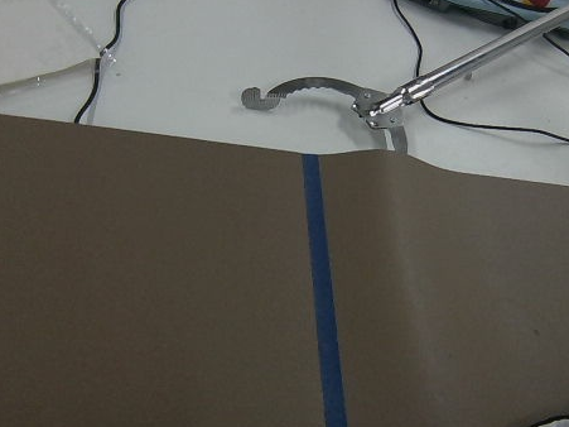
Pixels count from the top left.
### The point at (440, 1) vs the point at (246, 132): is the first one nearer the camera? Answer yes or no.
no

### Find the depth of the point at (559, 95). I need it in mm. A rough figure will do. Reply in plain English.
Roughly 665 millimeters from the viewpoint.

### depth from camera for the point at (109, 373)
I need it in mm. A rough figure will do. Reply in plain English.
255 millimeters, roughly.

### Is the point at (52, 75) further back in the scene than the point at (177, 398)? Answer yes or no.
yes

